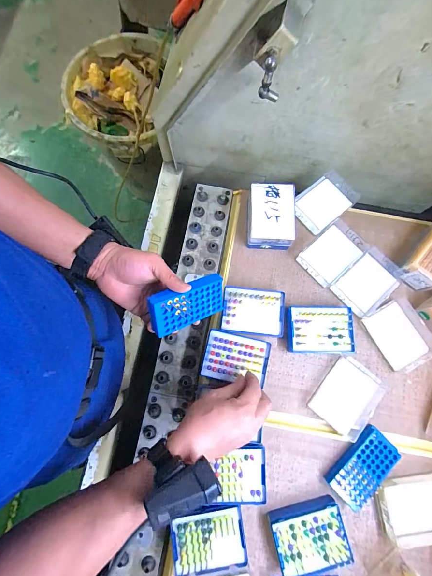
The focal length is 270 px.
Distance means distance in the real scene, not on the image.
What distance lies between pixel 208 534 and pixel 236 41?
692mm

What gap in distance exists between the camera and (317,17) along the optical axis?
328 mm

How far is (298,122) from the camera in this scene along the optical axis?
47.7 cm

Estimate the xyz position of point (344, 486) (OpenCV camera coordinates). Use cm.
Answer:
(19.5, 30.2, 40.2)

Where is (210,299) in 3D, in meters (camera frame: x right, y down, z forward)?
(-0.007, 0.017, 0.398)

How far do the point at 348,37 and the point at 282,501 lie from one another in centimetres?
65.6

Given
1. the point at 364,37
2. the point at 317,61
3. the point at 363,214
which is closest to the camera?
the point at 364,37

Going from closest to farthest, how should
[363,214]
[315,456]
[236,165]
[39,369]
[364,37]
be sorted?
[39,369]
[364,37]
[315,456]
[363,214]
[236,165]

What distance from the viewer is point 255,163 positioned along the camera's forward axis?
0.597 metres

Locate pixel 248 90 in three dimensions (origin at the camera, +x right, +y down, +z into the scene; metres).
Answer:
(0.051, -0.313, 0.435)

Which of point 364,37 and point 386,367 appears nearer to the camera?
point 364,37

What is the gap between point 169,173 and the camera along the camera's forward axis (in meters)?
0.634

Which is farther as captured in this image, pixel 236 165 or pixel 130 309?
pixel 236 165

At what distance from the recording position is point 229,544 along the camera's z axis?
0.379 metres

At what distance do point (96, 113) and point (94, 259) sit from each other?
3.442ft

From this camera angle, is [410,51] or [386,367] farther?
[386,367]

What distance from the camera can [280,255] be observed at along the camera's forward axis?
0.511 meters

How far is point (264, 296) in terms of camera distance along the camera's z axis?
0.466 m

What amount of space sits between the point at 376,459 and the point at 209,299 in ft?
1.184

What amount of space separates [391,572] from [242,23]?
783mm

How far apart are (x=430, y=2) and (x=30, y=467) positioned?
0.654 m

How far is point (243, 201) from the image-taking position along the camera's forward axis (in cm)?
53.1

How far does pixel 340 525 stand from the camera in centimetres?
39.1
